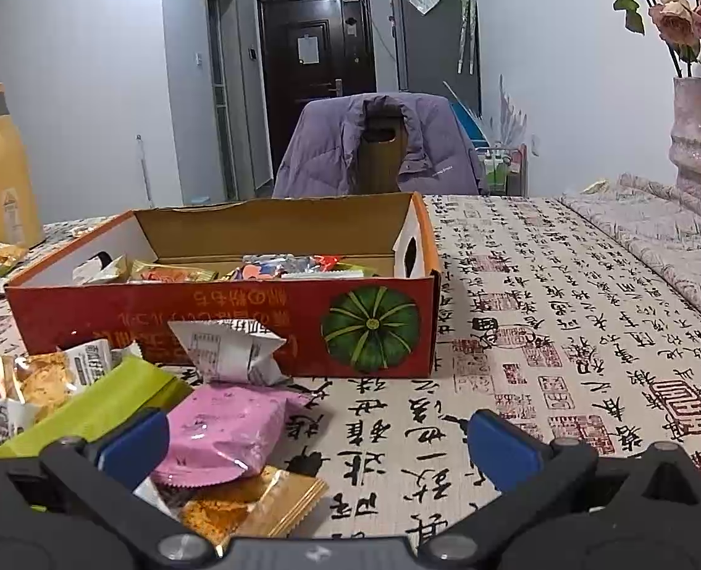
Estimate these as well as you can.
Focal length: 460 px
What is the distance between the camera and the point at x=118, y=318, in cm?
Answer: 28.7 cm
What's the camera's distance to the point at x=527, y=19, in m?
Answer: 1.696 m
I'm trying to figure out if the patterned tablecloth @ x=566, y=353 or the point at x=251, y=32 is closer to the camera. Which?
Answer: the patterned tablecloth @ x=566, y=353
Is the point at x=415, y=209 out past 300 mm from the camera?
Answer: yes
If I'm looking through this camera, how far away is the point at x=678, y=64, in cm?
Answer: 53.5 cm
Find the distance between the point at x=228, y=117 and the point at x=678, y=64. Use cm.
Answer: 376.2 cm
